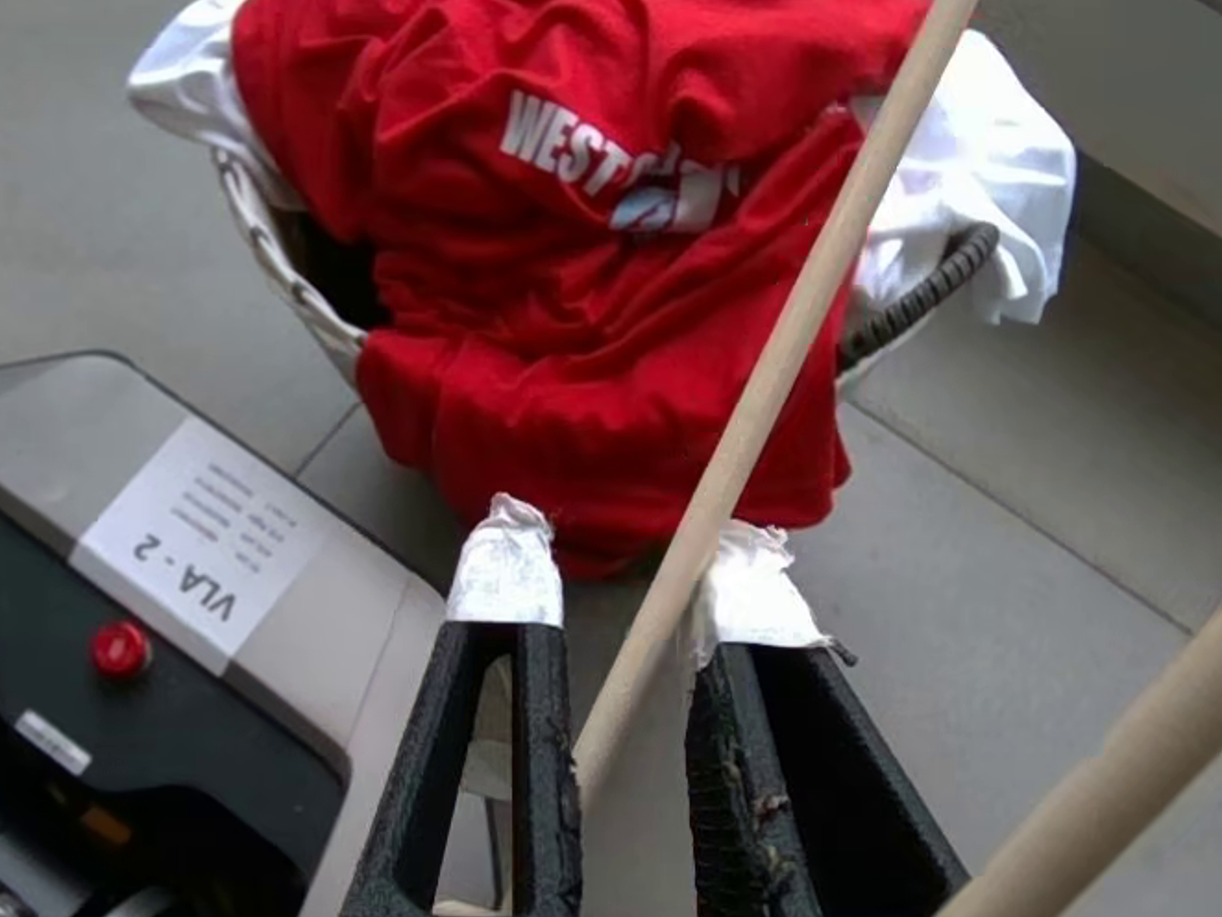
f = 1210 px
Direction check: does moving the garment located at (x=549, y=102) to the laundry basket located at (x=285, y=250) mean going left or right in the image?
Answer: left
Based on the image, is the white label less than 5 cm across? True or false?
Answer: False
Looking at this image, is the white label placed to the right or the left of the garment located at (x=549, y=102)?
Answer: left
